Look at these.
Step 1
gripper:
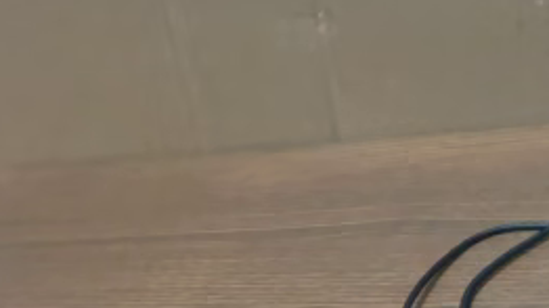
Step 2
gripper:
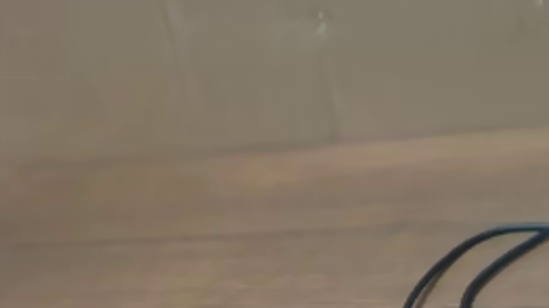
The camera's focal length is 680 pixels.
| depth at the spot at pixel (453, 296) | 407 mm |
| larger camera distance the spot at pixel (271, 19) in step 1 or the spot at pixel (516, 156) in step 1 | the spot at pixel (271, 19) in step 1 |
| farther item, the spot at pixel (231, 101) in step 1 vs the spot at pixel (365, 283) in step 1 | the spot at pixel (231, 101) in step 1 |
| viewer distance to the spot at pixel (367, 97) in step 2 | 636 mm |
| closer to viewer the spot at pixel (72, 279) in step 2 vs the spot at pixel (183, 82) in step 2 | the spot at pixel (72, 279) in step 2 |
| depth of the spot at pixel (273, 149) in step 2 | 680 mm |
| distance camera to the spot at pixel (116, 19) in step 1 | 685 mm |
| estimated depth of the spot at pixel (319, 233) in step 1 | 511 mm |
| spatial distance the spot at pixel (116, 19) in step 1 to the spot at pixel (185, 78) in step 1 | 87 mm |
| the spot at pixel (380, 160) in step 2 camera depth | 604 mm |
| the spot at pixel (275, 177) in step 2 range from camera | 621 mm |
